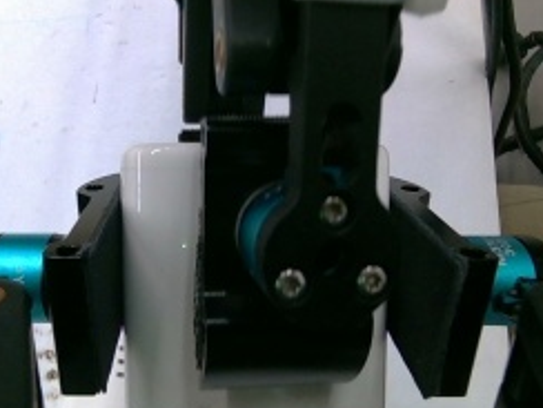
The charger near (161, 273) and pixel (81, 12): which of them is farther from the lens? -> pixel (81, 12)
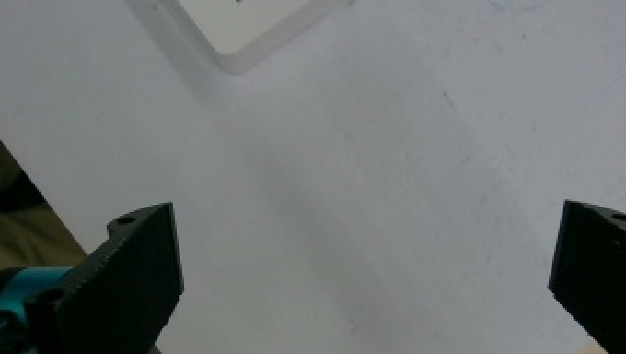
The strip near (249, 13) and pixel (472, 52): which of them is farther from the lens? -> pixel (472, 52)
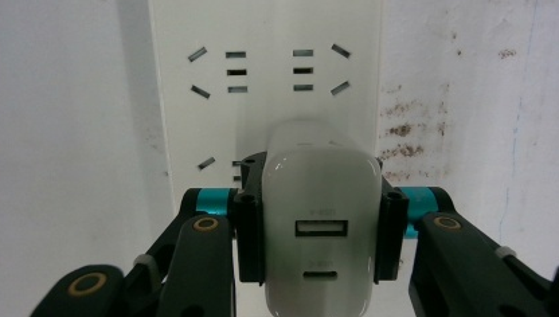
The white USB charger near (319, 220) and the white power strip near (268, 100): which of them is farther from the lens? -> the white power strip
